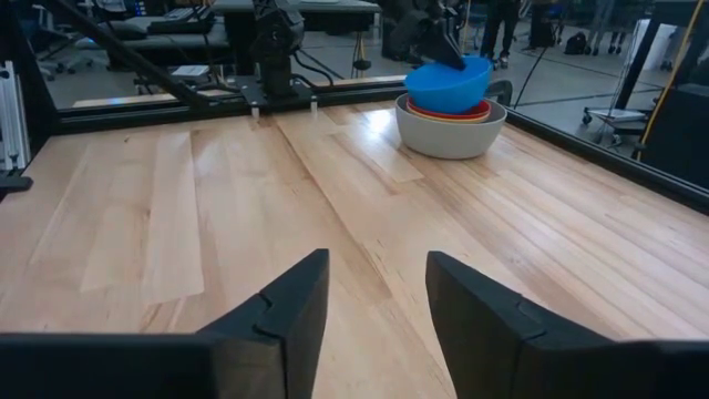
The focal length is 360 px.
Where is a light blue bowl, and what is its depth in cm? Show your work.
Location: (447, 89)
Opposite edges: (410, 95), (488, 80)
Span in the image = sqrt((488 - 410)**2 + (95 - 80)**2) = 79 px
Actual span ~ 10.5 cm
Depth = focal length * actual span / span in the image = 360 * 10.5 / 79 = 47.8 cm
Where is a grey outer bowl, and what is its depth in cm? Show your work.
Location: (444, 140)
Opposite edges: (397, 124), (499, 131)
Span in the image = sqrt((499 - 397)**2 + (131 - 124)**2) = 102 px
Actual span ~ 14.0 cm
Depth = focal length * actual span / span in the image = 360 * 14.0 / 102 = 49.4 cm
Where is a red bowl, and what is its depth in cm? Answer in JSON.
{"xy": [479, 111], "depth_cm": 51.9}
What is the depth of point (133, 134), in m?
0.555
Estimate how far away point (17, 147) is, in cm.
46.4
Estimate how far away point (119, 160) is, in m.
0.483
